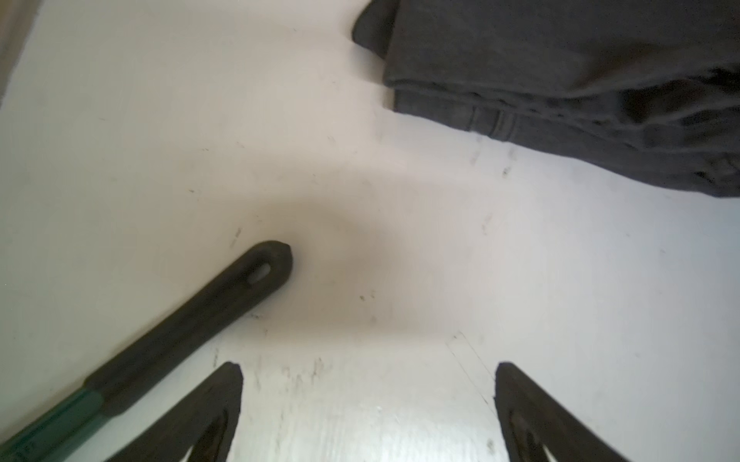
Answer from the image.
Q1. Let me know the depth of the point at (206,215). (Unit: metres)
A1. About 0.152 metres

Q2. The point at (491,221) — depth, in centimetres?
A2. About 17.3 centimetres

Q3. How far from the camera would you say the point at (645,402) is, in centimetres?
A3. About 16.5 centimetres

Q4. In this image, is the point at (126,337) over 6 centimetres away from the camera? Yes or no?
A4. Yes

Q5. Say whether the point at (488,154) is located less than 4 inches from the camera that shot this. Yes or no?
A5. No

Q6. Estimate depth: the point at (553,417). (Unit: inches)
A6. About 2.7 inches

